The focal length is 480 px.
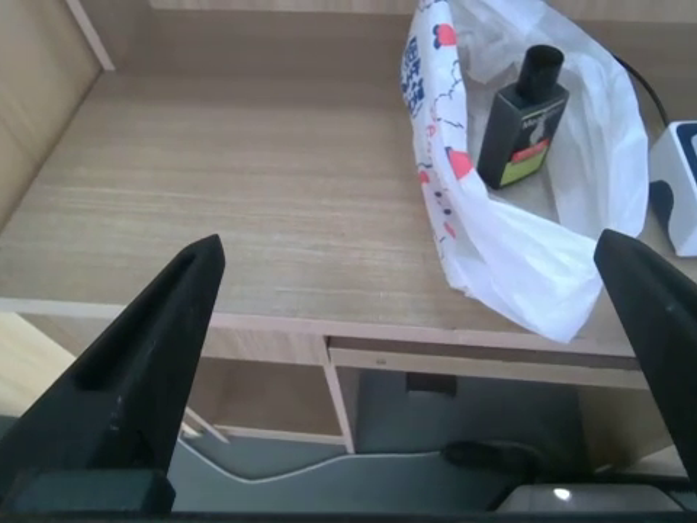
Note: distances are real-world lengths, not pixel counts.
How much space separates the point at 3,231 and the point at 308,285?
281 mm

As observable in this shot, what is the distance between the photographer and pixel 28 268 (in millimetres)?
408

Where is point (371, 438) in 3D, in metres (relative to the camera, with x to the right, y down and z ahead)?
(0.043, 0.345, 0.927)

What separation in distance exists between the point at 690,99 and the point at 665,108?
3.5 centimetres

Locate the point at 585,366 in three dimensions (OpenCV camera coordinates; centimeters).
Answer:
(21.2, 9.5, 42.0)

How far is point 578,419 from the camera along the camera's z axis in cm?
92.5

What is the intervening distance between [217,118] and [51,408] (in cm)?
46.8

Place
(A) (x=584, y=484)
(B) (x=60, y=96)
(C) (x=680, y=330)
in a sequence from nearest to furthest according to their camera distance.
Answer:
(C) (x=680, y=330) < (B) (x=60, y=96) < (A) (x=584, y=484)

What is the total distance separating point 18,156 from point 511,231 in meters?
0.45

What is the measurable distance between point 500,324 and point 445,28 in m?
0.23

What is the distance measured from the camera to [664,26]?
58.4cm

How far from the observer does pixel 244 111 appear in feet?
1.67

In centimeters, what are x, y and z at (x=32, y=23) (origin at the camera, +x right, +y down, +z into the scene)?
(-29.9, -22.5, 46.3)

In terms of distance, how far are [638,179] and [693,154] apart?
10.0 centimetres

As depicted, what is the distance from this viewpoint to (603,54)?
404 millimetres

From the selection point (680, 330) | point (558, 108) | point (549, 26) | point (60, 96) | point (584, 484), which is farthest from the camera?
point (584, 484)

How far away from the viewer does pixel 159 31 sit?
59.6 centimetres

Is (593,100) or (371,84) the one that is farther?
(371,84)

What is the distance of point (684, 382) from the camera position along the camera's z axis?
0.09 m

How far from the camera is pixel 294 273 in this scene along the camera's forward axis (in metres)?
0.39

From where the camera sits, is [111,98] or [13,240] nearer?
[13,240]

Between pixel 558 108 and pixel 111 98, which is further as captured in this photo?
pixel 111 98

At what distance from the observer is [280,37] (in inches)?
22.97
